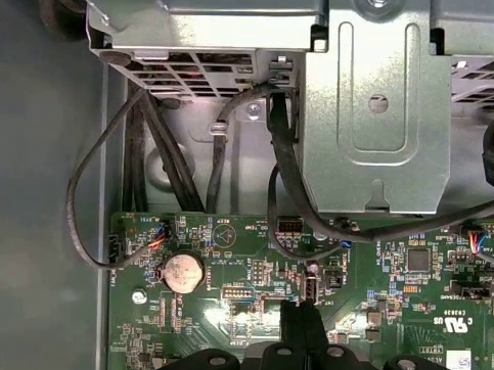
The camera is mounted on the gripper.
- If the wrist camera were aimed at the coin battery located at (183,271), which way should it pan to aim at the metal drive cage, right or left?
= right
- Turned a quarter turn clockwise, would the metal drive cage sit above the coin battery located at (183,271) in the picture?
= no
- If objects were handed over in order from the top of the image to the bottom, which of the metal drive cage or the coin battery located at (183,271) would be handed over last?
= the coin battery
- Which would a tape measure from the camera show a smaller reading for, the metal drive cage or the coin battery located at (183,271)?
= the metal drive cage
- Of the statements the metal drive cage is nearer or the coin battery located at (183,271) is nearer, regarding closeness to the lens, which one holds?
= the metal drive cage is nearer
